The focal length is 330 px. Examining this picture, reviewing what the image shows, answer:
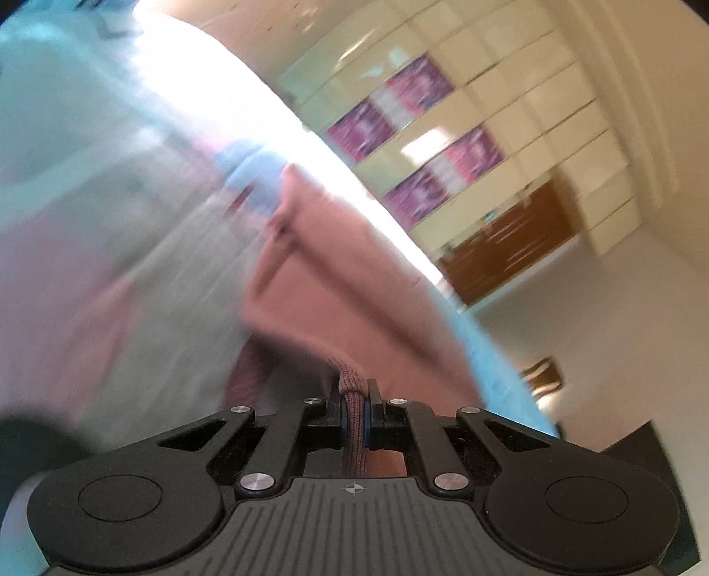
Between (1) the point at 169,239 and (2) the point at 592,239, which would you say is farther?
(2) the point at 592,239

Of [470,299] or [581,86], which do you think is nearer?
[581,86]

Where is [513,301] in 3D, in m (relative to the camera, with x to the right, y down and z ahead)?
(1.935, -0.071, 3.802)

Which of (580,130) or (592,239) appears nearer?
(580,130)

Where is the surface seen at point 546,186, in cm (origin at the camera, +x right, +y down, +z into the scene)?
(213.8, -137.0, 313.9)

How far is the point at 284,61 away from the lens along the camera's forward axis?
1.86 meters

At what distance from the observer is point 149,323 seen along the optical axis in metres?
0.18

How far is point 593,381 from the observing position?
8.526 feet

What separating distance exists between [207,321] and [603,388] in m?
3.44

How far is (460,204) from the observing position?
9.800ft

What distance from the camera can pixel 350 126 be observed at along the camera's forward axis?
99.38 inches

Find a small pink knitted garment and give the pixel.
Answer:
[345, 284]

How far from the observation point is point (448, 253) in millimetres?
3704

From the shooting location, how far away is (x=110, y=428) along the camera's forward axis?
0.13 m

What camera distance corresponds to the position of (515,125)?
245.0 cm

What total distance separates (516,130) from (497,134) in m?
0.20

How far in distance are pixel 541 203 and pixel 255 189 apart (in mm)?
3830

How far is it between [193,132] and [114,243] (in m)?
0.20
